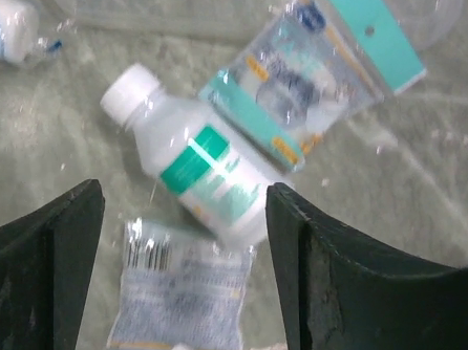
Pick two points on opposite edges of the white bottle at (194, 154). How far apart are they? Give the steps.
Actual size ≈ 4.1 cm
Opposite edges: (166, 186), (225, 122)
Apparent size = √((225 - 166)² + (186 - 122)²) = 87 px
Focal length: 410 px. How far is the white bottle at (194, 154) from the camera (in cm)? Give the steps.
Distance from the camera = focal length × actual size / apparent size = 410 × 4.1 / 87 = 19.3 cm
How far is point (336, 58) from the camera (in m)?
0.205
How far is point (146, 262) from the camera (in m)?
0.217
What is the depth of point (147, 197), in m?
0.229
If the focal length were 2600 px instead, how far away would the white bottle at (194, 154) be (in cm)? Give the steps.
Distance from the camera = focal length × actual size / apparent size = 2600 × 4.1 / 87 = 122.5 cm
